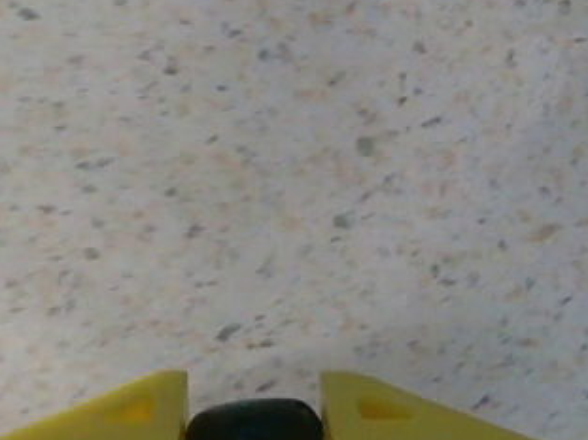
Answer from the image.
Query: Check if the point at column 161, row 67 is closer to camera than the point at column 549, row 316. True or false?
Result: True.
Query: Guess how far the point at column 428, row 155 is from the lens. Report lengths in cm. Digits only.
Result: 15.6
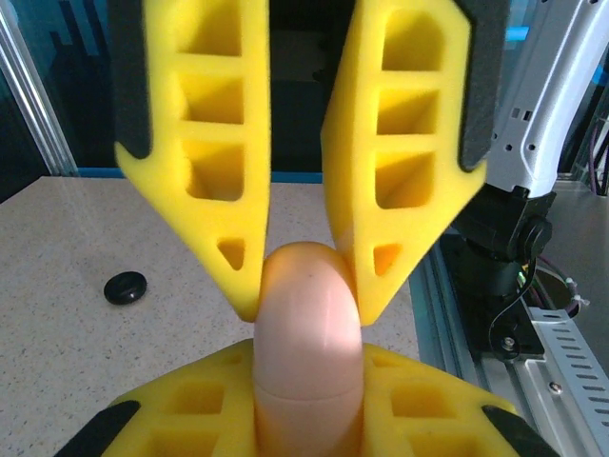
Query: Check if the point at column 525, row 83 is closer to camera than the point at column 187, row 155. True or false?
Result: False.
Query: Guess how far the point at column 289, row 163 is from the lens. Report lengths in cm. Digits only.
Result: 73.0
